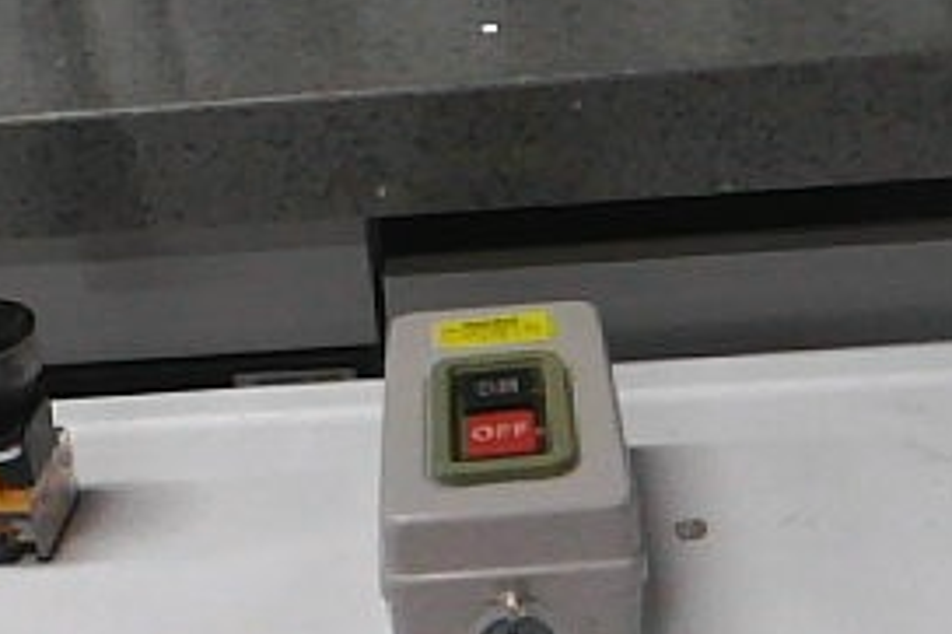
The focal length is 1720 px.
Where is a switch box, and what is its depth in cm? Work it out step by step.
Location: (509, 495)
Edge pixels: (384, 504), (632, 486)
Apparent span = √((632 − 384)² + (504 − 486)²) = 249 px
Real span ≈ 5.4 cm
Distance = focal length × real span / apparent span = 1720 × 5.4 / 249 = 37.3 cm
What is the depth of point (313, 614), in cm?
43.2
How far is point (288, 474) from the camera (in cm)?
49.2
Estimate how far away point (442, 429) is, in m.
0.402
